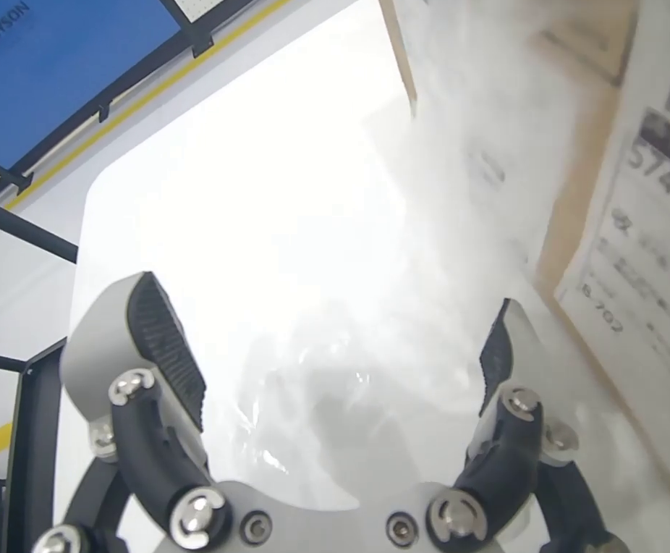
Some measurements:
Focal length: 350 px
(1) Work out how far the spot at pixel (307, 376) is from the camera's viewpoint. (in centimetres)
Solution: 17.1 centimetres
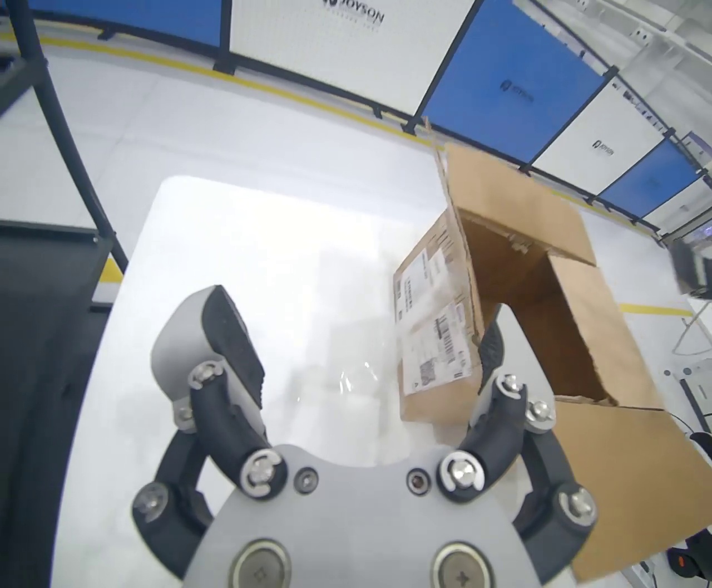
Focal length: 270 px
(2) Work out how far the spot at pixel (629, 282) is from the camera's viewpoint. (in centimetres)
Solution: 260.6 centimetres
